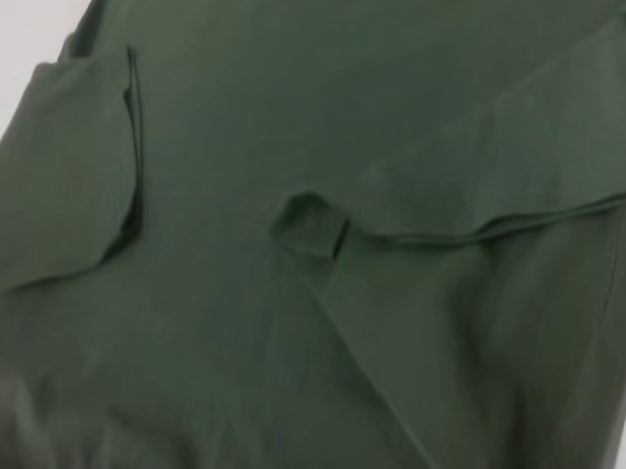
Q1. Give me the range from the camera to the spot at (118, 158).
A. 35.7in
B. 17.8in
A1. B

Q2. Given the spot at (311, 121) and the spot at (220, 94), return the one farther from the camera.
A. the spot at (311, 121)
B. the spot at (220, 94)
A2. B

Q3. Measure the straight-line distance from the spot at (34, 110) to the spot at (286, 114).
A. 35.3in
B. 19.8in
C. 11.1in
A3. C

